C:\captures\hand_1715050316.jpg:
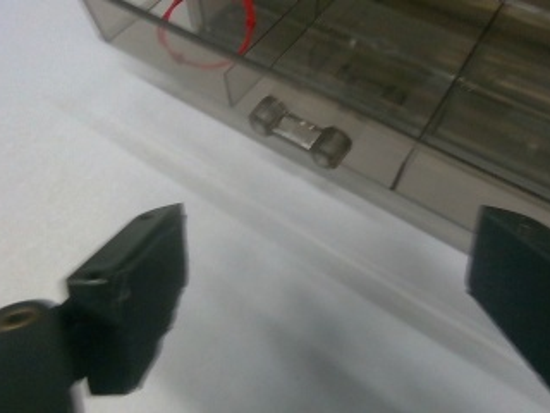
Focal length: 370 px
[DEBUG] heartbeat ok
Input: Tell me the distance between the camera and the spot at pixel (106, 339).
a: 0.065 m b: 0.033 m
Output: a
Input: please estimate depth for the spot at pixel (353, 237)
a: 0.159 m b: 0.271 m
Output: a
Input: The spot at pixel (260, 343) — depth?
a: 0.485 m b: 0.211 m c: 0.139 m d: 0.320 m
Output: c
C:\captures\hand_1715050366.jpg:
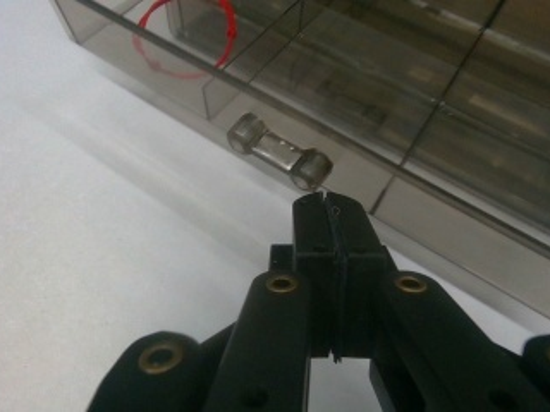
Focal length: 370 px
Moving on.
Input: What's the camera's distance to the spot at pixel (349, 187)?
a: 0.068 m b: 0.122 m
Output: b
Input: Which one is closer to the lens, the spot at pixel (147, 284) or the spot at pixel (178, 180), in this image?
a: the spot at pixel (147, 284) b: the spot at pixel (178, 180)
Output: a
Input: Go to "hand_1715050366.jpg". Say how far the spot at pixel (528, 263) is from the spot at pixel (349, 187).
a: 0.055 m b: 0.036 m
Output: a
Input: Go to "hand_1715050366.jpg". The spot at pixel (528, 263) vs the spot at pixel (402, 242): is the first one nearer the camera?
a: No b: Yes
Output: b
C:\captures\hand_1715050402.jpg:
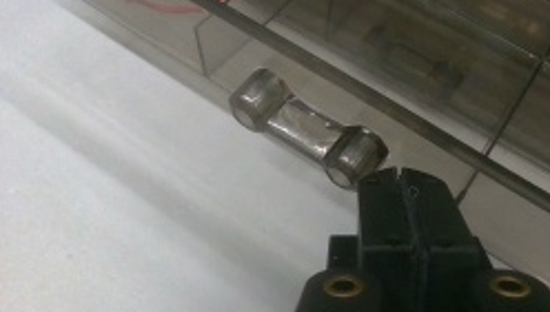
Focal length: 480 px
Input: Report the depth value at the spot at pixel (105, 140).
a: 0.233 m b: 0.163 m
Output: b
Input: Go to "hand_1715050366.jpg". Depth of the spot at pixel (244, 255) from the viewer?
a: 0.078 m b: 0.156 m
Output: b
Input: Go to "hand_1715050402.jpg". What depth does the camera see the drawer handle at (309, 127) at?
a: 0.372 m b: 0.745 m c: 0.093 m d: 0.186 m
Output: c
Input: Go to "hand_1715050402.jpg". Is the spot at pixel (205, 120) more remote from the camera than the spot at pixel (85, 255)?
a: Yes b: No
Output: a
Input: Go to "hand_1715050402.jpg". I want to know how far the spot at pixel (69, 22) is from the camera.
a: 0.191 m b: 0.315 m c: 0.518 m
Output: a
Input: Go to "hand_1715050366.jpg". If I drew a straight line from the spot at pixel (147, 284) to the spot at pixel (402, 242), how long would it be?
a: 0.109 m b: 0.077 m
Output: a
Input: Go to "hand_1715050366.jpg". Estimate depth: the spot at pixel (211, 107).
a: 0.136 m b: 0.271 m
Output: a
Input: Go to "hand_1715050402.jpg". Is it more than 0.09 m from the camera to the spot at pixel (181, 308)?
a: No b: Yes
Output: b
